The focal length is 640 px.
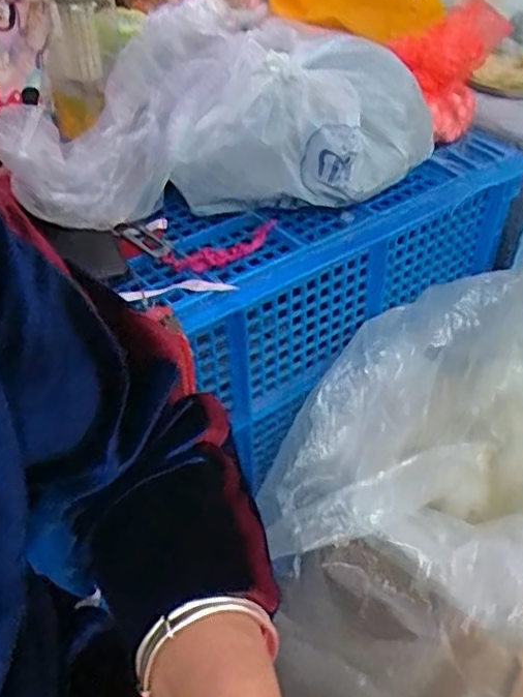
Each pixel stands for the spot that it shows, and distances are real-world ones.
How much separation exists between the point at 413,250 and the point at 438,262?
2.27 inches

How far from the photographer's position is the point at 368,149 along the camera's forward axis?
550 millimetres

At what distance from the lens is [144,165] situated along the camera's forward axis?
0.558 meters

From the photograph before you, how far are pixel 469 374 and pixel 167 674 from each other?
1.703 ft

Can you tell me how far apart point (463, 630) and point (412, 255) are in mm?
358

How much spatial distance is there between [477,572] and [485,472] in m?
0.192

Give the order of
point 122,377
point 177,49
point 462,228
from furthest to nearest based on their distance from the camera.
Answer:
point 462,228 → point 177,49 → point 122,377

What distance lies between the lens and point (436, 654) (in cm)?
55.0

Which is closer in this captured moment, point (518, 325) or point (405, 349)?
point (405, 349)

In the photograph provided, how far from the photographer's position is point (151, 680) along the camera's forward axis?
0.293m

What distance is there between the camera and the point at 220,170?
1.787ft

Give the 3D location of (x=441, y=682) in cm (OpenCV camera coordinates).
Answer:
(16.3, 30.2, 57.6)

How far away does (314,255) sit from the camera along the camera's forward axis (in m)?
0.576

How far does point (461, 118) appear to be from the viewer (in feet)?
2.205

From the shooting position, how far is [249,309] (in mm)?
540

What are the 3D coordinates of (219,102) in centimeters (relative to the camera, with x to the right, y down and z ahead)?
(-3.5, -20.4, 53.6)

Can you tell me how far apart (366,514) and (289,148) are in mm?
332

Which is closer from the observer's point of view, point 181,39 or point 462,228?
point 181,39

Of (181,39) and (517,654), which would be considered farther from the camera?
(181,39)

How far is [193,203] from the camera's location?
0.580 meters

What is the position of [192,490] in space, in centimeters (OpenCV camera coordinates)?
(-3.8, 8.0, 36.3)

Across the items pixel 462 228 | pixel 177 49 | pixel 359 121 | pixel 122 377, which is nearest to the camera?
pixel 122 377

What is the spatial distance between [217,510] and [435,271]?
1.469 feet
